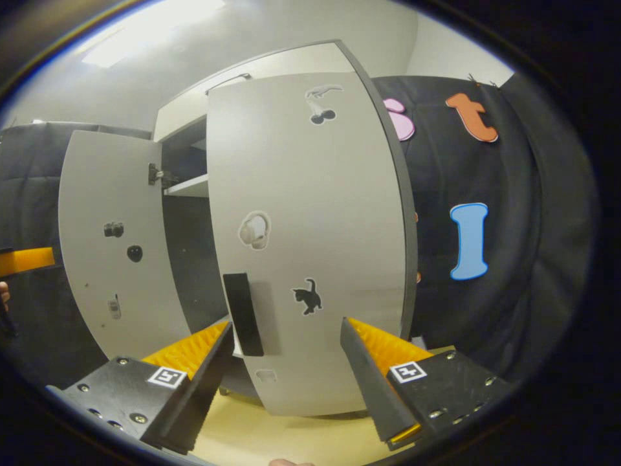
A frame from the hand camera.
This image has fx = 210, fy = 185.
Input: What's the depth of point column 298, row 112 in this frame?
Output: ~23.6 cm
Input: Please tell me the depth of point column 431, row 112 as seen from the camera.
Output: ~56.7 cm
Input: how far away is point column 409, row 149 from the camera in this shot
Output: ~61.4 cm
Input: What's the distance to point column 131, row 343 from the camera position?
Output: ~26.9 cm
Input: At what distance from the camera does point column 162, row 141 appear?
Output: ~41.4 cm
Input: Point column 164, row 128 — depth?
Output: ~40.1 cm
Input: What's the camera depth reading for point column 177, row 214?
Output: ~48.7 cm
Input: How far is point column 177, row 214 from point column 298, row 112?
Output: ~45.2 cm
